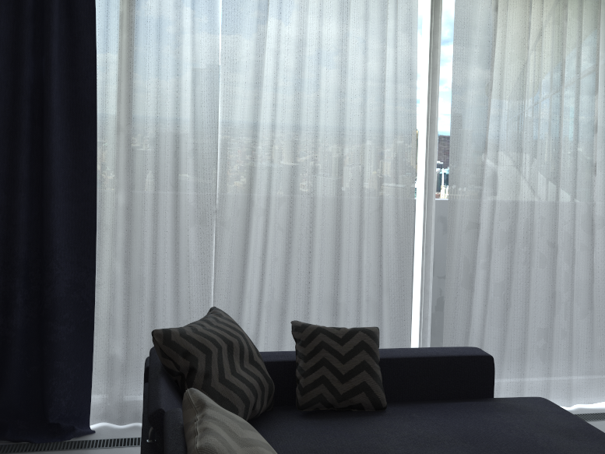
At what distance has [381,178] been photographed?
3763 mm

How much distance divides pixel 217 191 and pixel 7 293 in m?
1.13

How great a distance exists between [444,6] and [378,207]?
1282 millimetres

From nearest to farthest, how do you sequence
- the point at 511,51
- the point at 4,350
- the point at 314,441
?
the point at 314,441
the point at 4,350
the point at 511,51

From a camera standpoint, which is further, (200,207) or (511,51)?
(511,51)

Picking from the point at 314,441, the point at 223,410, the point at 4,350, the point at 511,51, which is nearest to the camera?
the point at 223,410

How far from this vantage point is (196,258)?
3642 mm

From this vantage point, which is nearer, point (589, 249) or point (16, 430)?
point (16, 430)

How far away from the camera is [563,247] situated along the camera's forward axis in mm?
4055

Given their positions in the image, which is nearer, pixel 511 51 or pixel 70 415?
pixel 70 415

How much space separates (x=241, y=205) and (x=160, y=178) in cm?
45

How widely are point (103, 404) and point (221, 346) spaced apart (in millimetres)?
1253

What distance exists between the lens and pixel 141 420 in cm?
366

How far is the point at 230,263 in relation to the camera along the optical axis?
371 centimetres

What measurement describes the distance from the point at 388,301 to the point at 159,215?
1.35 m

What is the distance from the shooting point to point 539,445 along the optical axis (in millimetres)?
2704

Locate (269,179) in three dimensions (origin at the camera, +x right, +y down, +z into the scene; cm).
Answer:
(-18, -25, 367)

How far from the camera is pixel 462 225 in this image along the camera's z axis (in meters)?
3.91

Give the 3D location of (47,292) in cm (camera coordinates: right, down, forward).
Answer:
(-125, 32, 342)

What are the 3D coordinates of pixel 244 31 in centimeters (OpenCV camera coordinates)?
(-31, -104, 361)

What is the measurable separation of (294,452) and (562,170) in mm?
2444

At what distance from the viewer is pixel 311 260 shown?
3751 millimetres

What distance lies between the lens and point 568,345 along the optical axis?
160 inches
